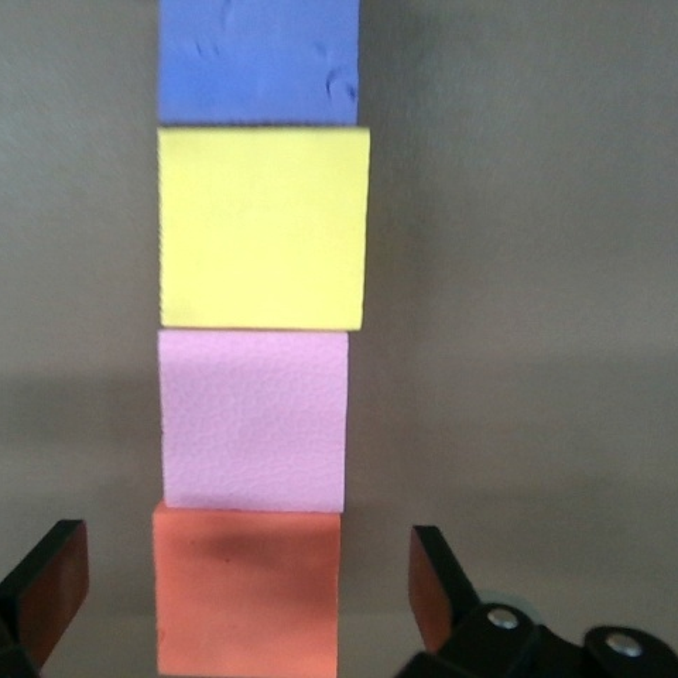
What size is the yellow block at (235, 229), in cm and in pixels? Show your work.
Actual size ≈ 6.1 cm
Edges: (161, 229), (363, 229)
Size in pixels = 363 - 161 = 202 px
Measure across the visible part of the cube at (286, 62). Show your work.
Actual size ≈ 5.8 cm
Edges: (160, 62), (356, 62)
Size in pixels = 356 - 160 = 196 px
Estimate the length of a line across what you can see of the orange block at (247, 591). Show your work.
Actual size ≈ 6.3 cm
Edges: (155, 589), (337, 594)
Size in pixels = √((337 - 155)² + (594 - 589)²) = 182 px
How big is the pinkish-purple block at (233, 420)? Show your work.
Actual size ≈ 5.9 cm
Edges: (163, 420), (345, 422)
Size in pixels = √((345 - 163)² + (422 - 420)²) = 182 px
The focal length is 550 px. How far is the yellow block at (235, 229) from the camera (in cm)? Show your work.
Distance = focal length · actual size / size in pixels = 550 · 6.1 / 202 = 16.6 cm
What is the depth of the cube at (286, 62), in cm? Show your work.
Distance = focal length · actual size / size in pixels = 550 · 5.8 / 196 = 16.3 cm
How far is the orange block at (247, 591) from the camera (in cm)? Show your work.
Distance = focal length · actual size / size in pixels = 550 · 6.3 / 182 = 19.0 cm
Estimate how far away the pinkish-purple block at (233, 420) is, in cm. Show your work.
Distance = focal length · actual size / size in pixels = 550 · 5.9 / 182 = 17.8 cm
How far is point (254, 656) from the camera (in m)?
0.19
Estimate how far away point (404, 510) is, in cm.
24.2
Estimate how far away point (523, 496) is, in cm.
23.7
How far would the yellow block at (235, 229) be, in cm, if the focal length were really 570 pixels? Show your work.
Distance = focal length · actual size / size in pixels = 570 · 6.1 / 202 = 17.2 cm
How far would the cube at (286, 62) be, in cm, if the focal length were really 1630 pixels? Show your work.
Distance = focal length · actual size / size in pixels = 1630 · 5.8 / 196 = 48.2 cm
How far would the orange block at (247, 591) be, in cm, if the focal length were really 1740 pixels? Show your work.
Distance = focal length · actual size / size in pixels = 1740 · 6.3 / 182 = 60.2 cm
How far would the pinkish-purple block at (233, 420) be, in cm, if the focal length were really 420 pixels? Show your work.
Distance = focal length · actual size / size in pixels = 420 · 5.9 / 182 = 13.6 cm
